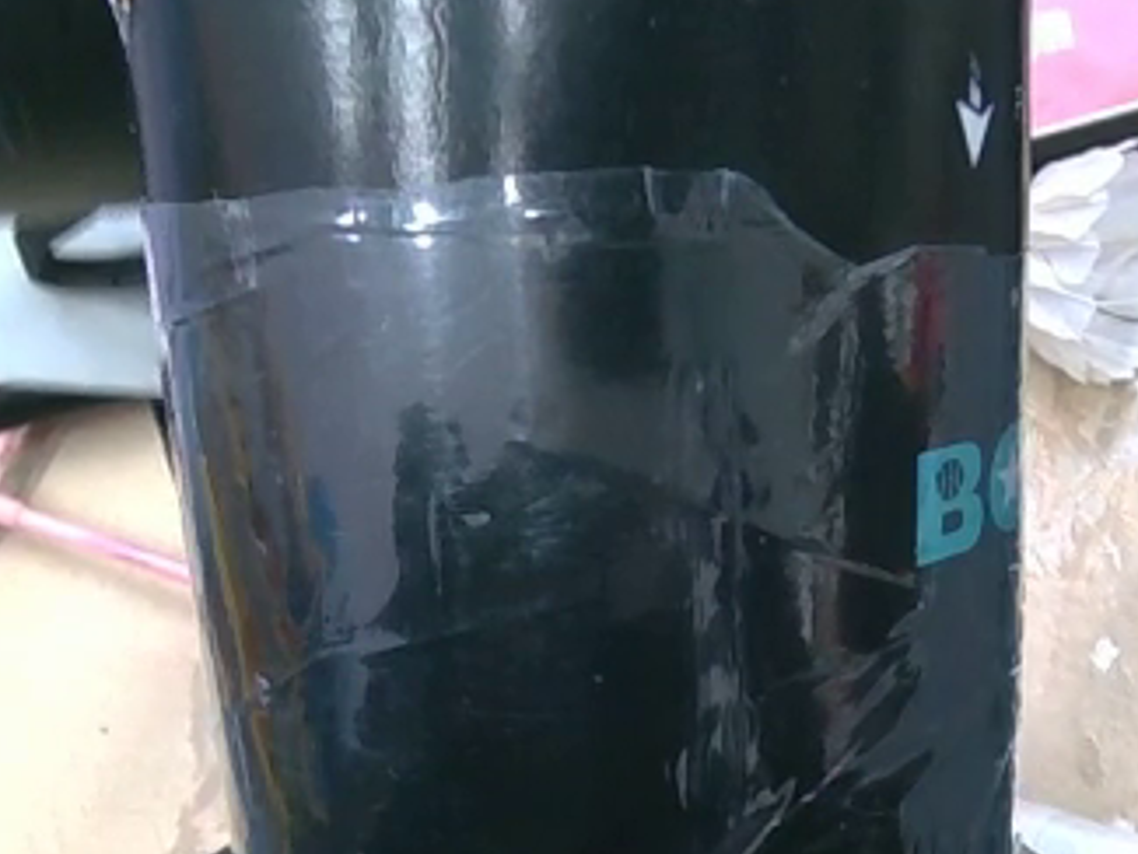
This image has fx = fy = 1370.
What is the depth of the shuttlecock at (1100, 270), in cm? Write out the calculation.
Real span: about 6.3 cm
Edge pixels: (1095, 383), (1107, 149)
Apparent span = sqrt((1107 - 1095)^2 + (383 - 149)^2) = 234 px
Distance = focal length * real span / apparent span = 1370 * 6.3 / 234 = 36.9 cm
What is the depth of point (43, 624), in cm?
44.9
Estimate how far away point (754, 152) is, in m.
0.08
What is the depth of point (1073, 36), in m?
0.43
